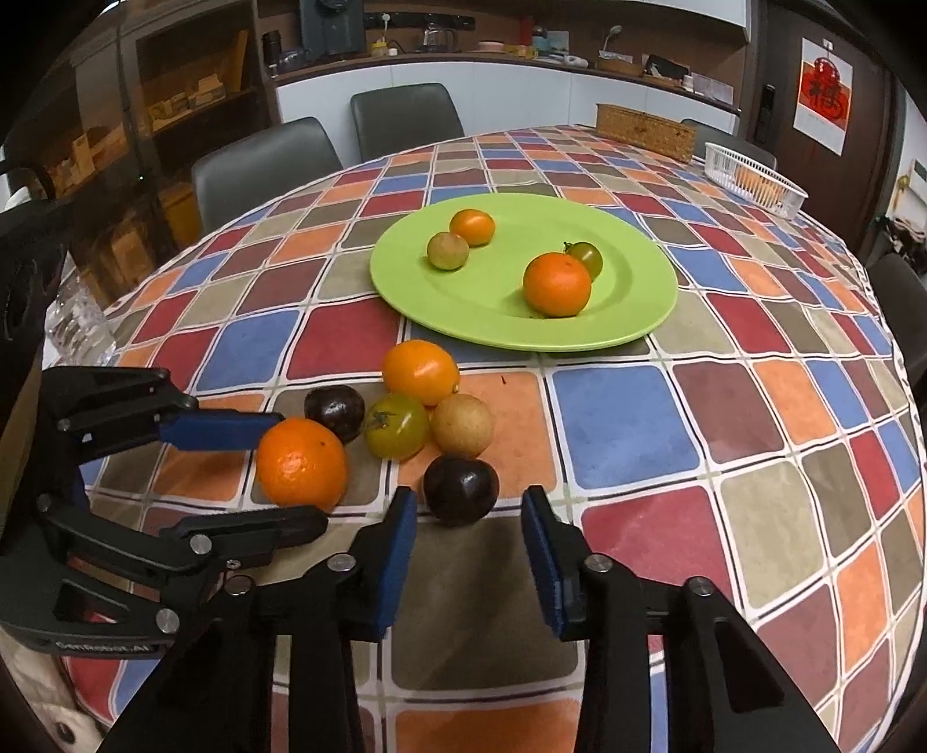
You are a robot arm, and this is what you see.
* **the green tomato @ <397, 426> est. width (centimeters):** 3
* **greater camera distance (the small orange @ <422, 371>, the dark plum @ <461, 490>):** small orange
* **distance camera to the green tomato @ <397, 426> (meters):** 0.14
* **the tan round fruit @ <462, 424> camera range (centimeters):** 14
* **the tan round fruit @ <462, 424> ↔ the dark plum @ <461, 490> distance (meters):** 0.03
